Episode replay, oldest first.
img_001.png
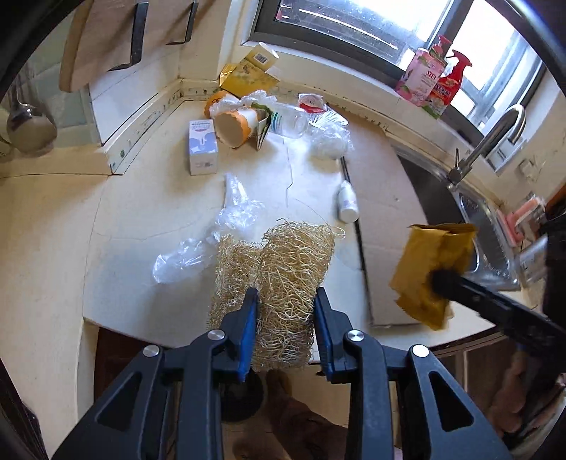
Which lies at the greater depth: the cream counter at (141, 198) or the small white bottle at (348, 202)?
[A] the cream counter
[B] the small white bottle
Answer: B
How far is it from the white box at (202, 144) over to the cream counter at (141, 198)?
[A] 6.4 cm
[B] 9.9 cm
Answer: B
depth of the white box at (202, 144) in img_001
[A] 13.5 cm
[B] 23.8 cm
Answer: B
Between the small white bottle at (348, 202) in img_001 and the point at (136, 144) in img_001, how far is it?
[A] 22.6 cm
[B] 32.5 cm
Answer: B
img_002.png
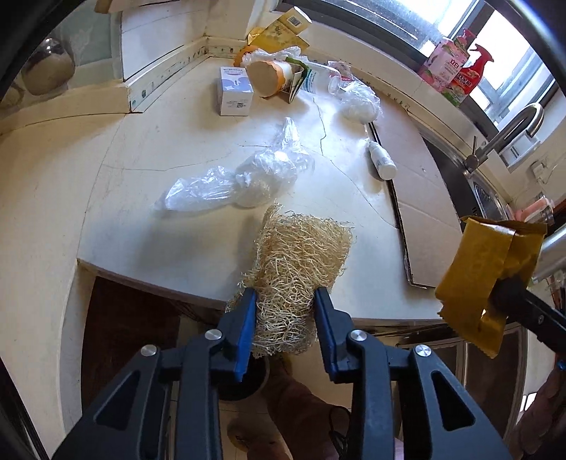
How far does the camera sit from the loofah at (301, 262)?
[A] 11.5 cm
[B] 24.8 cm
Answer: A
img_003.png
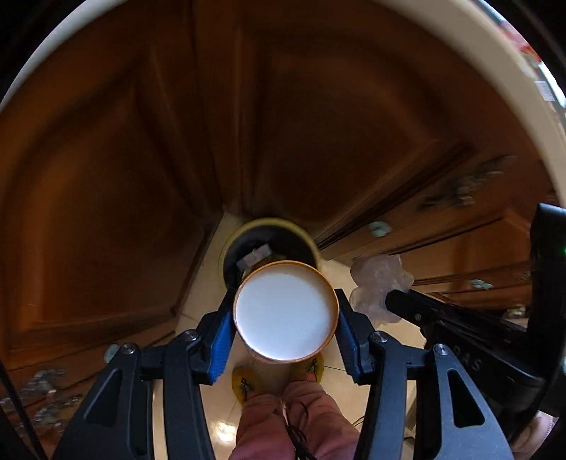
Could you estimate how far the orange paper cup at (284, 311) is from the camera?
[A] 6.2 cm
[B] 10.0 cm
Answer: B
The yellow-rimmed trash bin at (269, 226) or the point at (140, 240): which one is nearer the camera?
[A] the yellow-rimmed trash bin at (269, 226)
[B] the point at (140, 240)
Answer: B
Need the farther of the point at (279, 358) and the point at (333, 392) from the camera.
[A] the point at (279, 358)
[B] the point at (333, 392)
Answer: B
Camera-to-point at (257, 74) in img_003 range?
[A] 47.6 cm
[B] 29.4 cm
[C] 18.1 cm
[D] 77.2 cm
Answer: C
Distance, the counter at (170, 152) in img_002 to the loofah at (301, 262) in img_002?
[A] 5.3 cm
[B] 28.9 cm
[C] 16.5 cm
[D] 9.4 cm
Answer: C
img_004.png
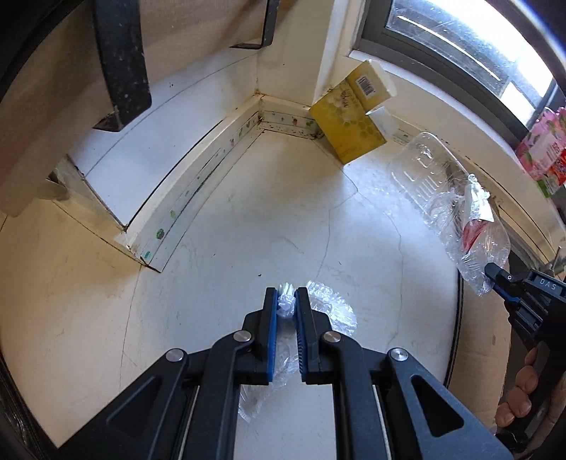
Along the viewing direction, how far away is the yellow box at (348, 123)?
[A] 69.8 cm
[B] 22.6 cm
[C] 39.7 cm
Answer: B
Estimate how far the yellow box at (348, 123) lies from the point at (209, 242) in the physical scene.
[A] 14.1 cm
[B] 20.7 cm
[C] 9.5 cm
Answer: B
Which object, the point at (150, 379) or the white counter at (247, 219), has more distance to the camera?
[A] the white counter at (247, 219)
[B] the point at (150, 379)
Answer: A
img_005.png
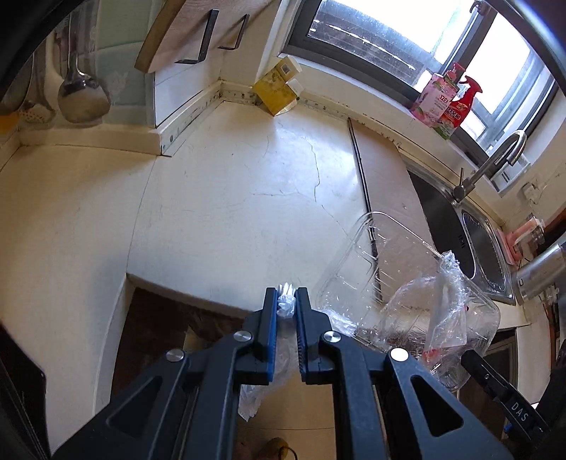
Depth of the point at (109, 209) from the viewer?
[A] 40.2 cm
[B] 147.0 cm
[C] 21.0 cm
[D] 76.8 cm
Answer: C
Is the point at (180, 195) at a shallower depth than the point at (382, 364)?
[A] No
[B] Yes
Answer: A
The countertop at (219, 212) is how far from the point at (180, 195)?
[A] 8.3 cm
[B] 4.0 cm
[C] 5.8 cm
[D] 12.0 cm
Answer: C
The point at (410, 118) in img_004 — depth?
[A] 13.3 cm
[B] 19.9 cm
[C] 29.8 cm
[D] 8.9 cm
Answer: C
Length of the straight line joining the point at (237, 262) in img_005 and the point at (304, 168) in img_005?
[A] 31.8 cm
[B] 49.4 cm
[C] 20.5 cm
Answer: C
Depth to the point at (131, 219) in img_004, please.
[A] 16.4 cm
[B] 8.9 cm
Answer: A
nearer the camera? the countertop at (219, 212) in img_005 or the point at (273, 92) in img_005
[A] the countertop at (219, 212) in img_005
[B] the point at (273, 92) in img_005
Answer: A
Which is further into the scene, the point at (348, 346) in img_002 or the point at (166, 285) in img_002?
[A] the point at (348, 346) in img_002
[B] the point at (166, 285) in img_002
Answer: B
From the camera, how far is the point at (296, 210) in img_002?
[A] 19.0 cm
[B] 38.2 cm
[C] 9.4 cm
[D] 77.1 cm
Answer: A
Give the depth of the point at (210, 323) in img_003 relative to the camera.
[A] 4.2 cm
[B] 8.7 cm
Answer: B
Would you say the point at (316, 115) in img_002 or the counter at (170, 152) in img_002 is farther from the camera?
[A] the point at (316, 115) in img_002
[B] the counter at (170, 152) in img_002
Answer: A
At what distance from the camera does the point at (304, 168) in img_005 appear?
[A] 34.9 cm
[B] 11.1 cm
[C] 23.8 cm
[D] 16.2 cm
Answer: A
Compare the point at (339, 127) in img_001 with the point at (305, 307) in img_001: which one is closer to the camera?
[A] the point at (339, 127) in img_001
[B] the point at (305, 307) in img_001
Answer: B
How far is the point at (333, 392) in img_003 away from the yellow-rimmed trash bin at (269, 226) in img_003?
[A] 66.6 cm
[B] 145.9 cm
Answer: A
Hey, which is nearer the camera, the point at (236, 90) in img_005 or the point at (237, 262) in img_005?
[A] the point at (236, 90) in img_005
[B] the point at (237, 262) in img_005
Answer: B
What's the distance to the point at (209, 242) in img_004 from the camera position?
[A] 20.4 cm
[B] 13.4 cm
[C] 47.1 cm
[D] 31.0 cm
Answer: A
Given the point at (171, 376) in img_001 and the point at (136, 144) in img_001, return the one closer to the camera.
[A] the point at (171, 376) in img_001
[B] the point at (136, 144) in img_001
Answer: A
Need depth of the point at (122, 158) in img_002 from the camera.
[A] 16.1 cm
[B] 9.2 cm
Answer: A
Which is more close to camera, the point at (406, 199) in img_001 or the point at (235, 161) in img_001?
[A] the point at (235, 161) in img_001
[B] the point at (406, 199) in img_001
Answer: A
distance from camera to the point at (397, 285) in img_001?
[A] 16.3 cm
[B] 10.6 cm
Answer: A
